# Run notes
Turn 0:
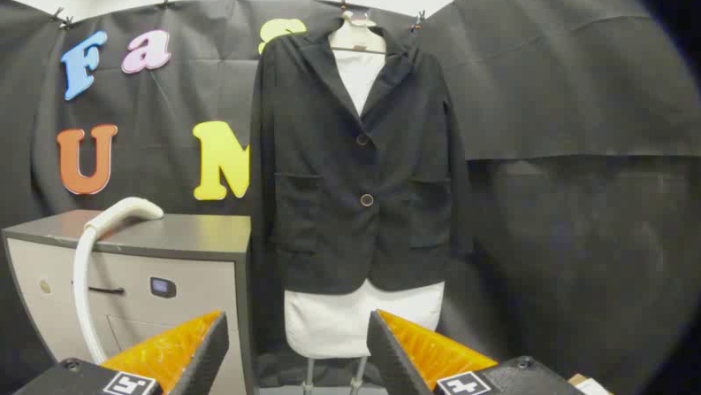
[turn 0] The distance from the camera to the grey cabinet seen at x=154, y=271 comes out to 13.4 in.
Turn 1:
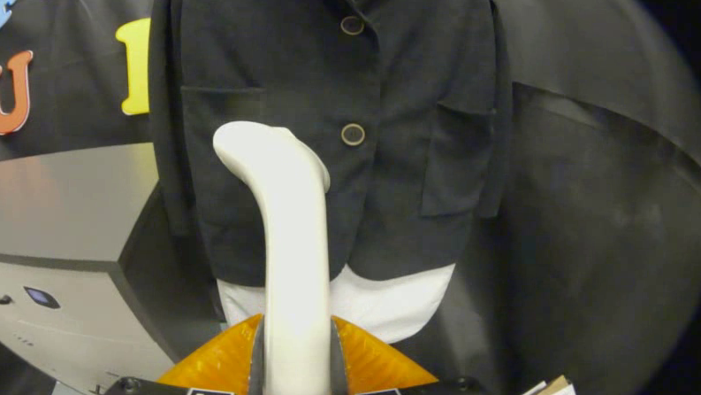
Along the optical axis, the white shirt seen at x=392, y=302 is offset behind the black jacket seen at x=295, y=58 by 5.9 in.
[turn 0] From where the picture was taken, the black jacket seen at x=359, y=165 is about 20.5 in away.
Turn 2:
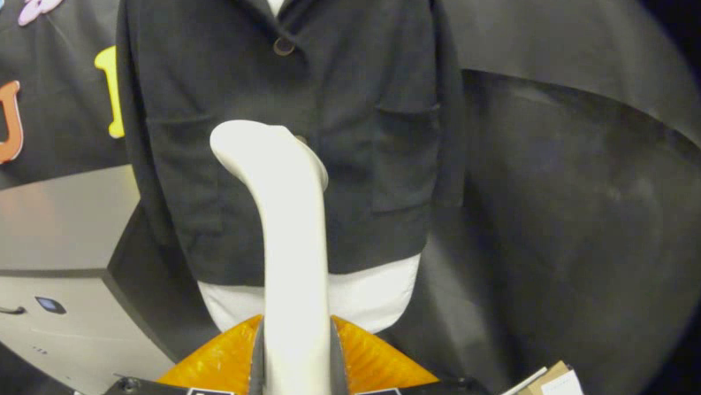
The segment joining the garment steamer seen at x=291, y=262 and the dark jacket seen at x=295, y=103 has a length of 8.7 in.
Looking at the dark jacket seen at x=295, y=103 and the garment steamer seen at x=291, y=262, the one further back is the dark jacket.
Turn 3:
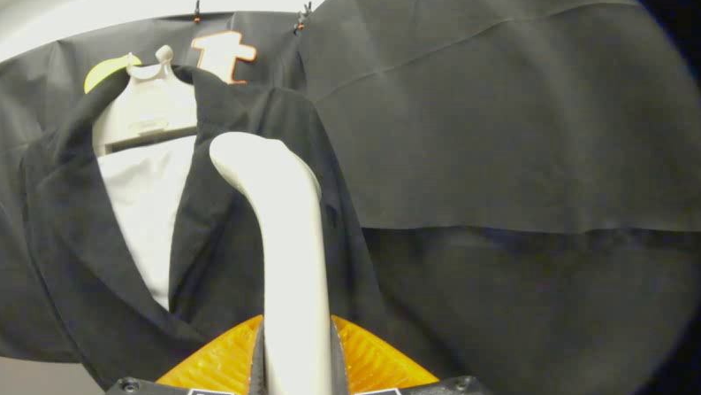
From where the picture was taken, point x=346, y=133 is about 29.1 in away.
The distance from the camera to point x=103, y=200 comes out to 8.2 in.
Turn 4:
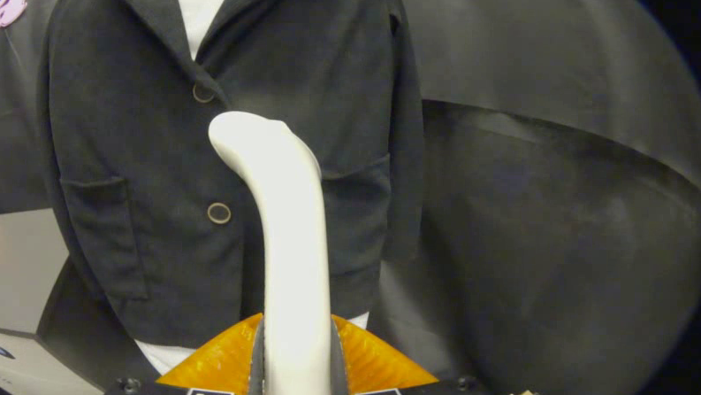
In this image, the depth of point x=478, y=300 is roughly 23.5 in.
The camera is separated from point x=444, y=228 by 25.6 in.
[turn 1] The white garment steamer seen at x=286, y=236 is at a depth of 5.0 in.
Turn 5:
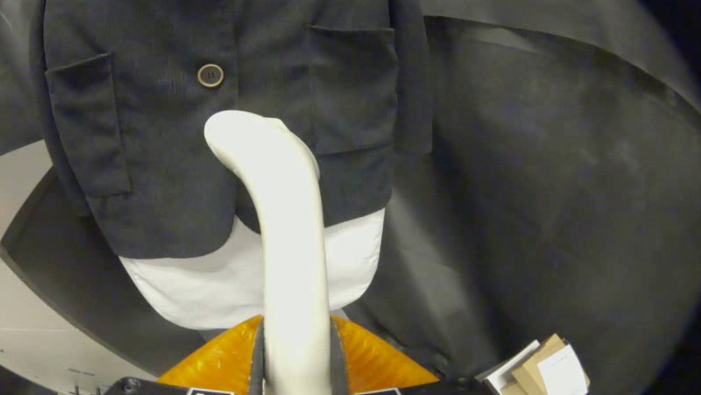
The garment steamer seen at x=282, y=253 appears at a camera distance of 4.8 in.
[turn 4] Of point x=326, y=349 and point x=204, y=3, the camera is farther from point x=204, y=3.
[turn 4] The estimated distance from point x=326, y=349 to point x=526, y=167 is 19.4 in.
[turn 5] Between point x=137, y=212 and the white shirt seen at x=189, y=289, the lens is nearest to point x=137, y=212.
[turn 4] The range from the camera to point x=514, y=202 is 18.8 in.
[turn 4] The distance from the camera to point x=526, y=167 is 17.4 in.
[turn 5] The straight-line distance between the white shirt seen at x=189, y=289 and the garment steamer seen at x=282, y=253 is 9.7 in.
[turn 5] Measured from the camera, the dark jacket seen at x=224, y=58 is 7.7 in away.
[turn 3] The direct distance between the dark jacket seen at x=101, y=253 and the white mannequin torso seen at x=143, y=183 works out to 3.7 in.
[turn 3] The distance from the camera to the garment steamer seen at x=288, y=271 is 4.7 in.
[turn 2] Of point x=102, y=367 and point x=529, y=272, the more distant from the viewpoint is point x=529, y=272.
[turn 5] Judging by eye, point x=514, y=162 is 19.2 in from the camera.
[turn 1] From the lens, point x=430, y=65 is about 10.4 in away.
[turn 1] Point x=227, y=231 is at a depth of 10.8 in.
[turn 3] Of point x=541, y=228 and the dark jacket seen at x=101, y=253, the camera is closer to the dark jacket seen at x=101, y=253.
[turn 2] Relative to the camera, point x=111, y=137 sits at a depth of 22.5 in.
